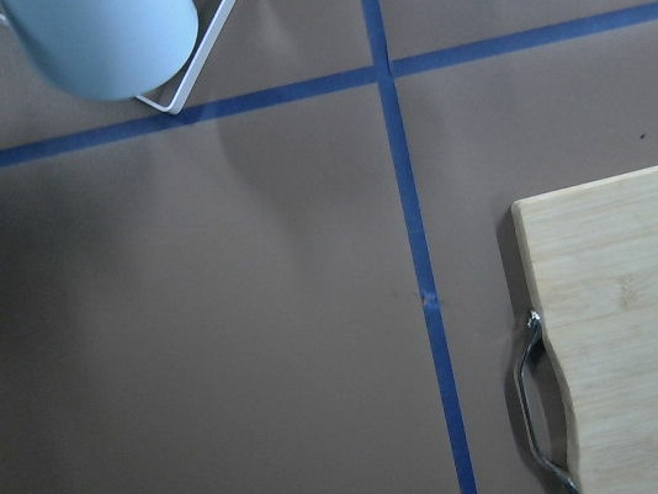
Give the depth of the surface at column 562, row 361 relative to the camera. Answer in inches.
12.5 in.

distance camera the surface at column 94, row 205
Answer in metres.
0.348 m.

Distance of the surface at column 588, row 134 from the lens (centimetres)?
32.2 cm.

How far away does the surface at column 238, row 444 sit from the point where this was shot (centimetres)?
34.9 cm.

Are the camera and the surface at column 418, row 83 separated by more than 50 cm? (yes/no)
No.

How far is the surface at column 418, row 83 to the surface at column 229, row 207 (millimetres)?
131 mm.

